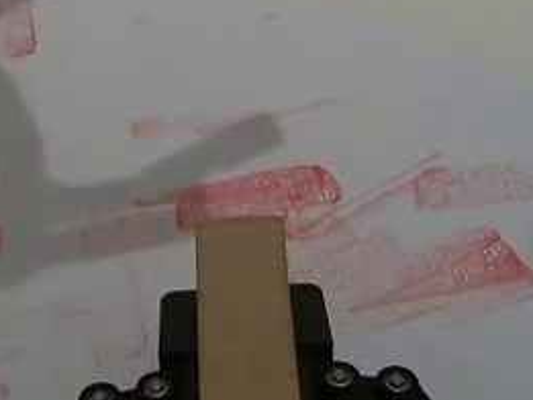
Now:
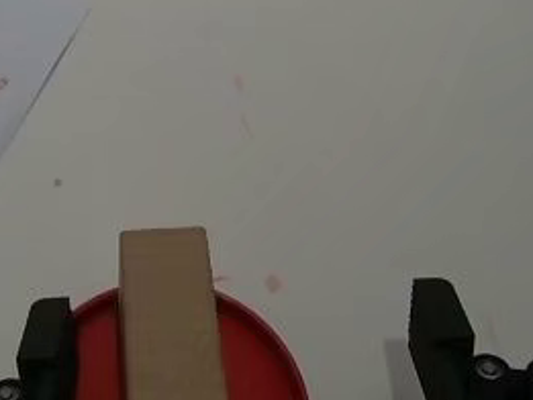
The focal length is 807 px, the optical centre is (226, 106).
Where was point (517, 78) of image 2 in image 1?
out of view
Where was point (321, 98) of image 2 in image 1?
out of view
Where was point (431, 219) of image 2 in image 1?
out of view
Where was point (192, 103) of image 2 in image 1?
out of view
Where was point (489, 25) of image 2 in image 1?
out of view
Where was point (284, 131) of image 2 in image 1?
out of view
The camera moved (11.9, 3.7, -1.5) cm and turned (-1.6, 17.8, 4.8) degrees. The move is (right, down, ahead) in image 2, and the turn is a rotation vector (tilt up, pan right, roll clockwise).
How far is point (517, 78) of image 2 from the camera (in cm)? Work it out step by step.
Same point in image 1: out of view, so can't triangulate
Depth by eye: about 25.3 cm
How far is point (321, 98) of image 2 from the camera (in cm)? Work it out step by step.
Same point in image 1: out of view, so can't triangulate
Depth by eye: about 24.1 cm
